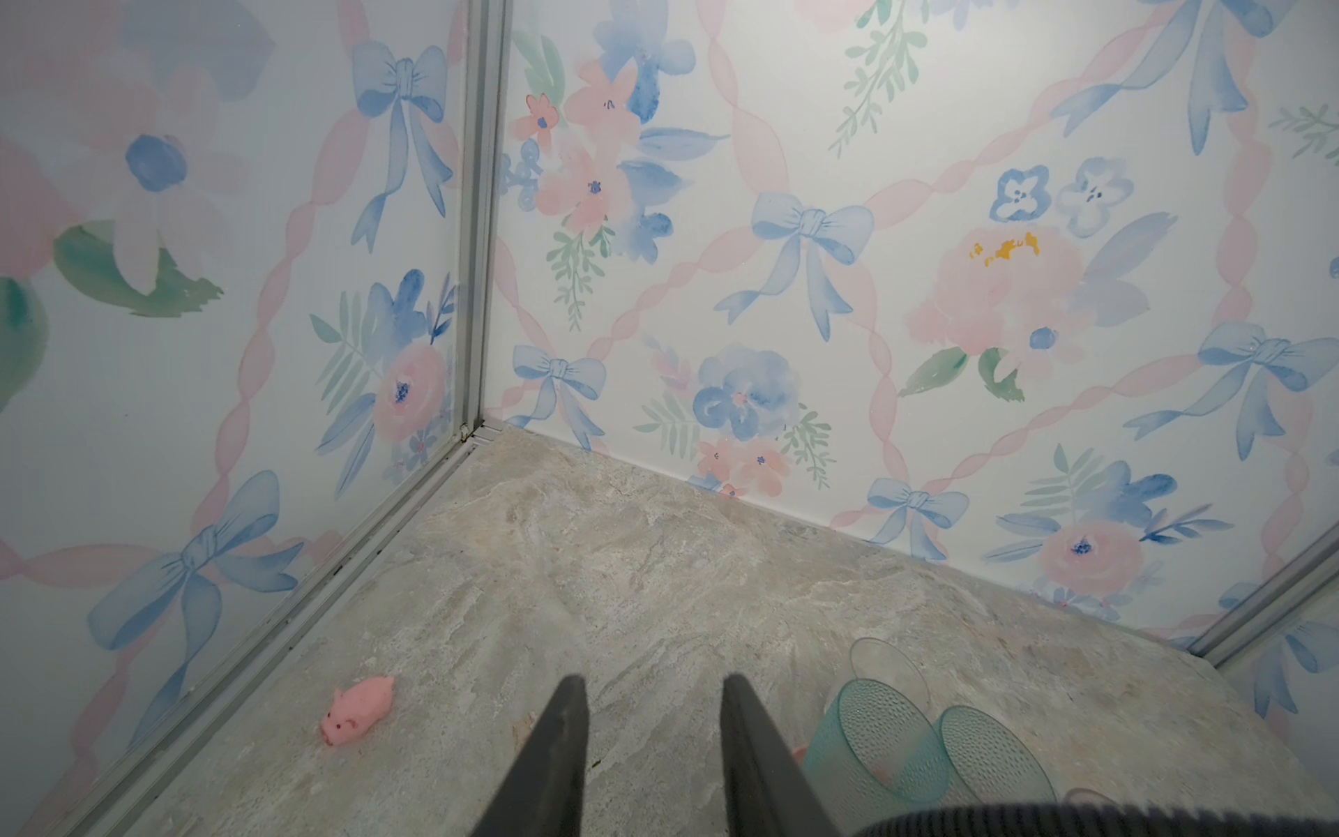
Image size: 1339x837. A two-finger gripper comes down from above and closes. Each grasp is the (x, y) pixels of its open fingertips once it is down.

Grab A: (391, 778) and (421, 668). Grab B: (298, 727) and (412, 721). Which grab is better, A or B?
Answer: B

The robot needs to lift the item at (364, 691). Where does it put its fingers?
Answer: [[340, 778], [382, 665]]

